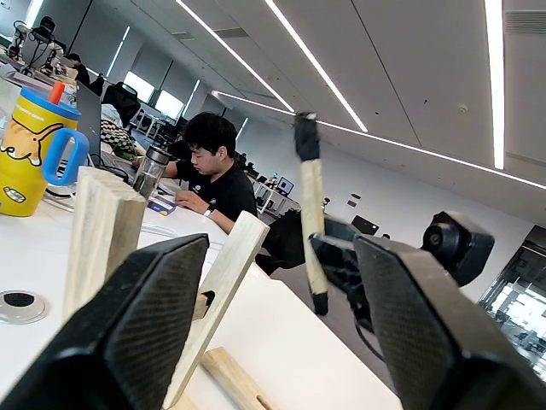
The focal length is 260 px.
camera to the surface at x=130, y=147 distance pls
(Unit: metres) Answer in a sentence.
In this image, the depth of the surface at x=130, y=147 is roughly 1.355 meters.

Estimate the distance that separates the surface at x=225, y=199 and the surface at x=189, y=279. (Unit: metres) Answer in a sentence.
A string stretched from the surface at x=225, y=199 to the surface at x=189, y=279 would measure 1.090 meters.

How far apart, point to point, are the surface at x=188, y=238 and the surface at x=37, y=342 (metres)? Answer in a sentence.
The vector from the surface at x=188, y=238 to the surface at x=37, y=342 has a length of 0.320 meters.

Quick one: depth of the surface at x=225, y=199 (metres)? Answer in a sentence.
The estimated depth of the surface at x=225, y=199 from the camera is 1.146 meters.

